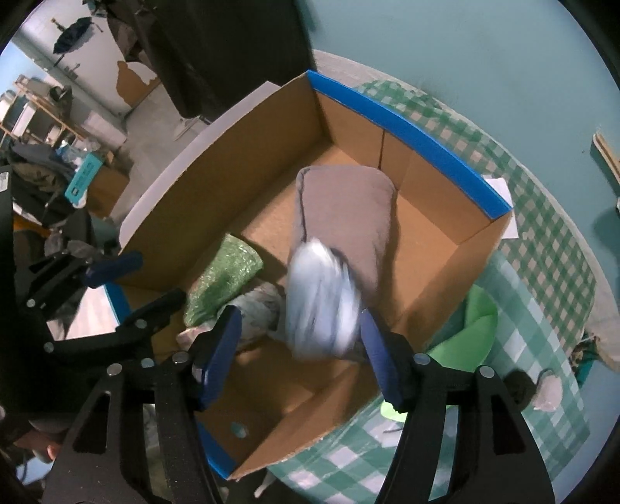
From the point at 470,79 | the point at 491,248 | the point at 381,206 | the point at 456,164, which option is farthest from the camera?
the point at 470,79

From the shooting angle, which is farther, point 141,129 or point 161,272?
point 141,129

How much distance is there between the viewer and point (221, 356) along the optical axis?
0.085 meters

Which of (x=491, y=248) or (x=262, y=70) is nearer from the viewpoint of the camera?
(x=491, y=248)

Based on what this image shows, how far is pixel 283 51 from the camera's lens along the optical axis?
0.669 m

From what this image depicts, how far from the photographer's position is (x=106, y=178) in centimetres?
122.1

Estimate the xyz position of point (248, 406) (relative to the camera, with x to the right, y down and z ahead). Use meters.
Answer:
(-0.059, 0.178, 0.228)

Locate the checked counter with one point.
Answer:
[542,252]

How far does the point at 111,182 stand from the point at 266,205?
1.713 metres

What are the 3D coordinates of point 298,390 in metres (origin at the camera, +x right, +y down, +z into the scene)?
(-0.002, 0.151, 0.227)

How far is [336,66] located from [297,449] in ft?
3.622

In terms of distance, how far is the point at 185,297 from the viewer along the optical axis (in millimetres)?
151

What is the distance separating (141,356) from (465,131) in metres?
0.865

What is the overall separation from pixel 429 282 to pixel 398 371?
7.18 inches

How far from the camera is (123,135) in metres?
1.550

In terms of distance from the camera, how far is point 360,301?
185 millimetres

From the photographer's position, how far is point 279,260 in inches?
10.42

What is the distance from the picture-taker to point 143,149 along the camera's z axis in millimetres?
1469
